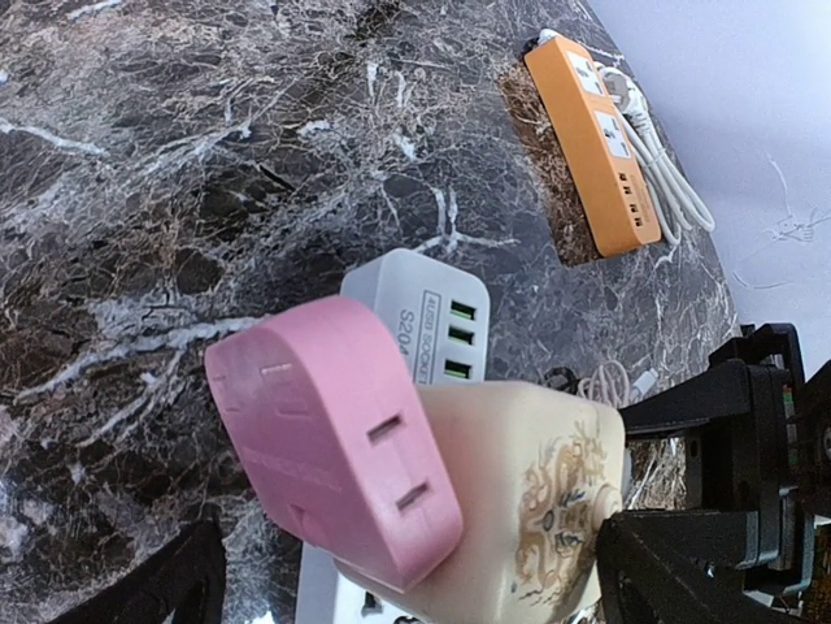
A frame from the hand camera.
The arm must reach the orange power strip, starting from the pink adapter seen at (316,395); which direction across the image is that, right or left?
right
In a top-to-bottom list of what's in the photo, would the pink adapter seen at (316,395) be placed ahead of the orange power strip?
no
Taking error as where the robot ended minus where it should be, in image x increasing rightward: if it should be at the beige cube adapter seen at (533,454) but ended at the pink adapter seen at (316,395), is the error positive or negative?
negative
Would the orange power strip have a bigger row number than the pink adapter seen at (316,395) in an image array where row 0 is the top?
no
